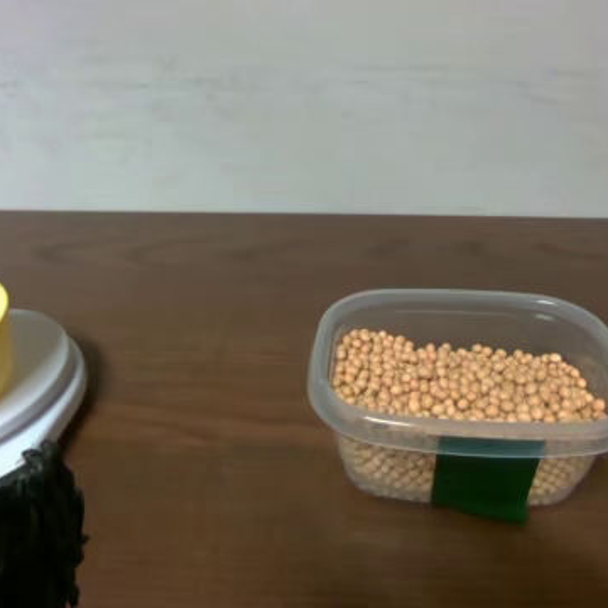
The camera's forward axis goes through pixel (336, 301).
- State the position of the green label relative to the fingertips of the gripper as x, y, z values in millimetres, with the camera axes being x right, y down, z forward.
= (71, 53, 169)
